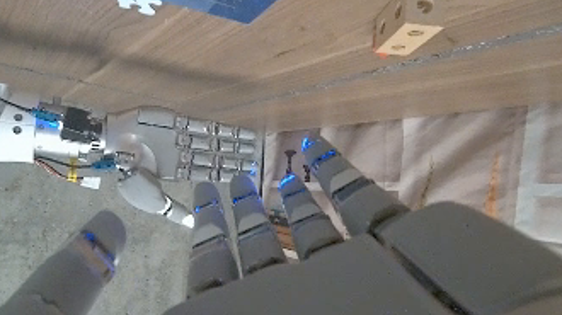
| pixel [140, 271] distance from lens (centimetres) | 93.4 |
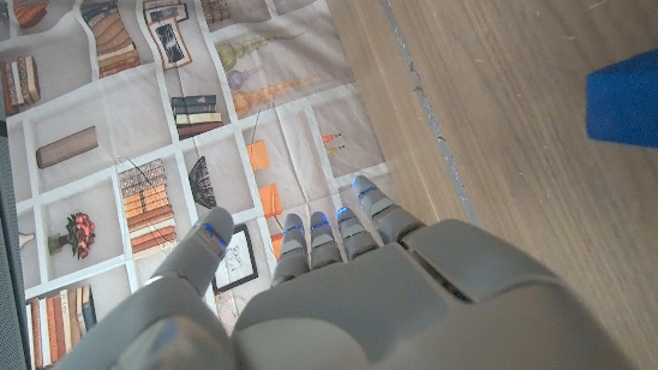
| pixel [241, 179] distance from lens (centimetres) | 55.5 |
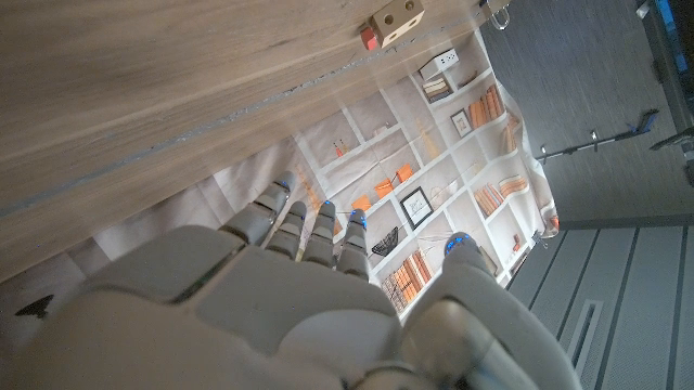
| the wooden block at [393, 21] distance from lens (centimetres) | 30.3 |
